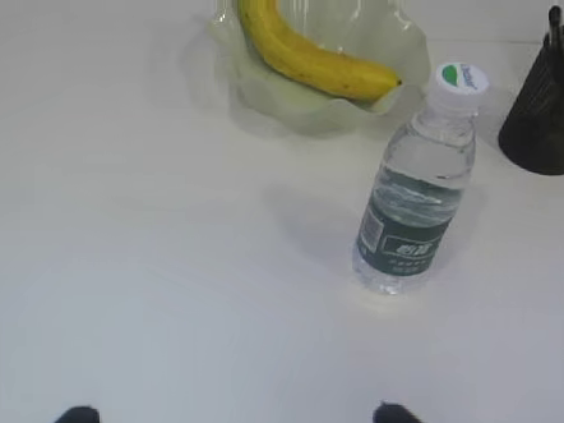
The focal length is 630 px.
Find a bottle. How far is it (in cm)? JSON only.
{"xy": [424, 173], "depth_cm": 39.2}
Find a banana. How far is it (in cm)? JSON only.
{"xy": [342, 76], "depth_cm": 59.4}
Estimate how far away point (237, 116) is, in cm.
59.8
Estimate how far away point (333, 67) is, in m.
0.598
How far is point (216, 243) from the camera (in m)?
0.503
